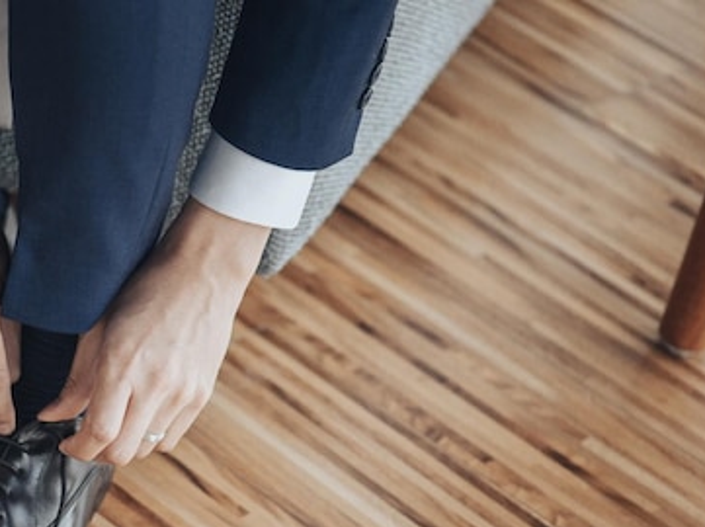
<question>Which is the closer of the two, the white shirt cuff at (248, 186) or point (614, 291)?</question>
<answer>the white shirt cuff at (248, 186)</answer>
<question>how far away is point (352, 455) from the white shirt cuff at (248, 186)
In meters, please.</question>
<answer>0.373 m</answer>
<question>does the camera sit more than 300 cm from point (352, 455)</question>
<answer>no</answer>
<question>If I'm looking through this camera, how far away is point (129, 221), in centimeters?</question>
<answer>130.4 cm</answer>
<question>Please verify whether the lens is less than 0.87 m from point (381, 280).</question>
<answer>no</answer>
